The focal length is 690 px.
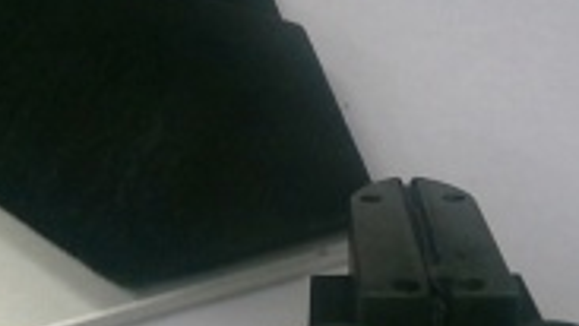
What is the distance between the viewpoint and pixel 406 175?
0.143m

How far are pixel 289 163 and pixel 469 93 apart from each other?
0.050 m

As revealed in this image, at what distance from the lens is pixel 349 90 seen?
155 millimetres

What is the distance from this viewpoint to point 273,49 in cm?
15.4

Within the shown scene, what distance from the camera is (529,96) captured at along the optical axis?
0.506 feet

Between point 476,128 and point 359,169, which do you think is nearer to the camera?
point 359,169

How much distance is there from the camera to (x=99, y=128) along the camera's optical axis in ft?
0.468

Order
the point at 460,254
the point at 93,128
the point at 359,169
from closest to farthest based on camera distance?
the point at 460,254
the point at 359,169
the point at 93,128

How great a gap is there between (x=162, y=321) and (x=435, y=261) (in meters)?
0.063

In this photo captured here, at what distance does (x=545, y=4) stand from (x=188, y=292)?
113 mm

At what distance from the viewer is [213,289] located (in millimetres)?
128

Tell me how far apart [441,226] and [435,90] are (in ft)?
0.247

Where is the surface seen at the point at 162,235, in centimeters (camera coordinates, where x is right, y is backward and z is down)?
(-2.3, -12.9, 1.4)

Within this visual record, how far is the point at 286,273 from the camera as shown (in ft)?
0.390

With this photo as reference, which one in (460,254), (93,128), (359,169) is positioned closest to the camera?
(460,254)

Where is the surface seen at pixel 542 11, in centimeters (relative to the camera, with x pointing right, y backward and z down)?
(6.4, -16.9, -3.8)

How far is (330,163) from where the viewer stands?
12.6 centimetres

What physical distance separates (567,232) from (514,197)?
1.3 centimetres

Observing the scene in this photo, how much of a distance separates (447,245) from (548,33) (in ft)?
0.341

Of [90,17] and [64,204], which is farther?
[90,17]

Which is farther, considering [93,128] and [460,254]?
[93,128]

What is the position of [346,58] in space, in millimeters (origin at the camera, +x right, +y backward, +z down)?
(14, -160, -24)

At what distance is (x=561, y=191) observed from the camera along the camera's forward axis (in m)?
0.140
